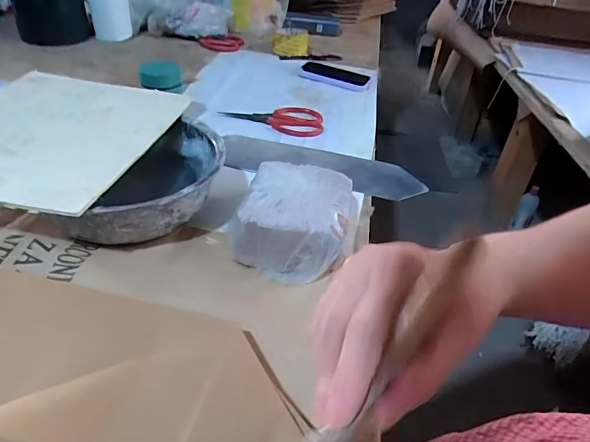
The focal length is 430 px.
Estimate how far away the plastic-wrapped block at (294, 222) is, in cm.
48.7
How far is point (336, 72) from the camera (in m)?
0.99
